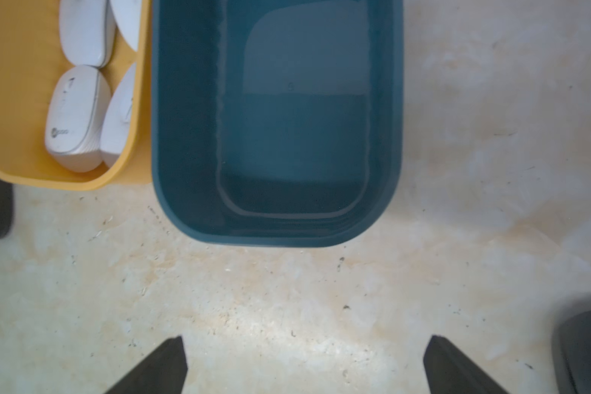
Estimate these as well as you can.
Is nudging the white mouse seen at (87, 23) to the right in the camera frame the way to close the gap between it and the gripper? yes
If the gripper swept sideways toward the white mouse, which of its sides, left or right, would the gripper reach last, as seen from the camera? left
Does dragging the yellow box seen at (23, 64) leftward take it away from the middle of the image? yes
